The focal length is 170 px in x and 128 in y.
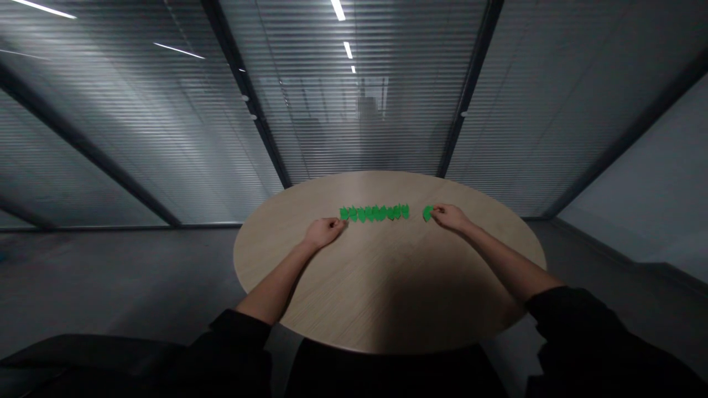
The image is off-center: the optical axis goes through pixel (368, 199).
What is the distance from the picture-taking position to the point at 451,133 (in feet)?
3.351

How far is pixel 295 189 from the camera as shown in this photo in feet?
2.376

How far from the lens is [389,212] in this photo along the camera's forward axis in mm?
551

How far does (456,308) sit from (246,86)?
4.371ft

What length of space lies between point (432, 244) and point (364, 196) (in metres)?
0.336

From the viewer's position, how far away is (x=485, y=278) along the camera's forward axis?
34.8 centimetres

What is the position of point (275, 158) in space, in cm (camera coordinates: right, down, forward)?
(-59.2, -34.2, 109.9)

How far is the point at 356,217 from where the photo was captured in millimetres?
539

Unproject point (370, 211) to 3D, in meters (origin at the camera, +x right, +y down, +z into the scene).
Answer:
(0.006, 0.055, 0.552)

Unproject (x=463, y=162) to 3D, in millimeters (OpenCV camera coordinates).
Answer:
(645, -323, 1170)

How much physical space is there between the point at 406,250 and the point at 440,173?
3.233 feet

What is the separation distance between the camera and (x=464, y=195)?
2.223 ft

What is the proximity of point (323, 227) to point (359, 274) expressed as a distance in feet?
0.530

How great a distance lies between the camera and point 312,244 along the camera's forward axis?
15.24 inches

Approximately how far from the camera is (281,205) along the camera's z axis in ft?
1.997

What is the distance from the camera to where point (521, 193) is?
1.363 metres

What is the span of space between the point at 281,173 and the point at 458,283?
4.033 feet
